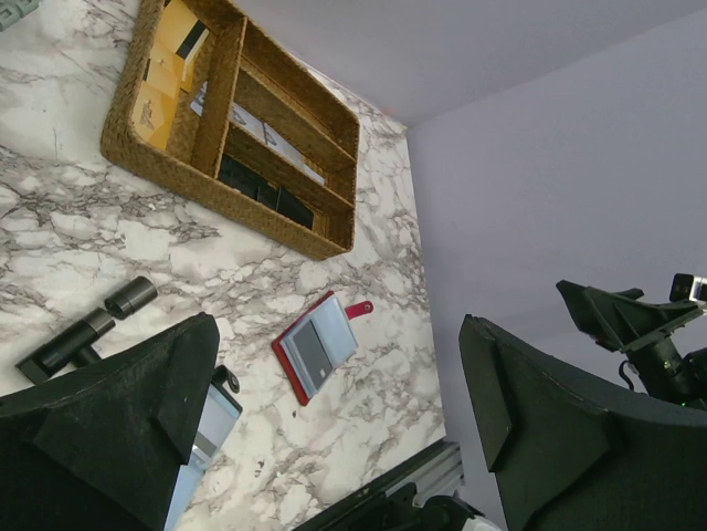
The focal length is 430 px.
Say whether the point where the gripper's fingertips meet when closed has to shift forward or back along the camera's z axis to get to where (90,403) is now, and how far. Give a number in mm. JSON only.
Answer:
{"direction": "back", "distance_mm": 68}

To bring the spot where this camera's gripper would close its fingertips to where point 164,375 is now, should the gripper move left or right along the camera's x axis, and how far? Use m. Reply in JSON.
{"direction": "left", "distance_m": 0.043}

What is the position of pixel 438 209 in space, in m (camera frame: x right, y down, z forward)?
(0.188, -0.142, 1.009)

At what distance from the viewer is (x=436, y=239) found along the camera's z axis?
1.006 m

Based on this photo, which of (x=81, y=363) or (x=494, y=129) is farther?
(x=494, y=129)

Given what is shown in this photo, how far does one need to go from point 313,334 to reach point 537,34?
65.2 cm

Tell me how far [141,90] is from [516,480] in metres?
0.524

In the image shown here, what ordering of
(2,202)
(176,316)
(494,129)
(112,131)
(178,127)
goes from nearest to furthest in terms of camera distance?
(2,202) → (112,131) → (176,316) → (178,127) → (494,129)

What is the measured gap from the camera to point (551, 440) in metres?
0.085

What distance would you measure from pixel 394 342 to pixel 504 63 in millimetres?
580

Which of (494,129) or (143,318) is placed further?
(494,129)

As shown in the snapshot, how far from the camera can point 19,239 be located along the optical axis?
14.38 inches

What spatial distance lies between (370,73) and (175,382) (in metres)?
0.810

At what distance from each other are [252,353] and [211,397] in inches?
3.29

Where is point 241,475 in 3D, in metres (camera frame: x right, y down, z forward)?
(-0.136, 0.239, 0.504)

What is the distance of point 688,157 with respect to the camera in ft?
2.404

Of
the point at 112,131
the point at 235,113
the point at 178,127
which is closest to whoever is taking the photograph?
the point at 112,131

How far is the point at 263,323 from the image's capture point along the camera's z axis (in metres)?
0.572

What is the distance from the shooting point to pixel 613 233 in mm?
797

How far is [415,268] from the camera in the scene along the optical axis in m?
0.958

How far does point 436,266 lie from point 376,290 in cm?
24.8

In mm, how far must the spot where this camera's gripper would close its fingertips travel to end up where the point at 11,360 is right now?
342

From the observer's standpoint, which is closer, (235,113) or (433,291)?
(235,113)

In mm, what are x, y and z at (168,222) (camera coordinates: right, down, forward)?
(-212, -54, 484)

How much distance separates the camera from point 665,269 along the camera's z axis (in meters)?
0.747

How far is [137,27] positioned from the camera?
0.465m

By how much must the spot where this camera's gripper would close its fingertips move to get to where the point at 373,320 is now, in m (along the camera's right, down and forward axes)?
(0.037, 0.070, 0.635)
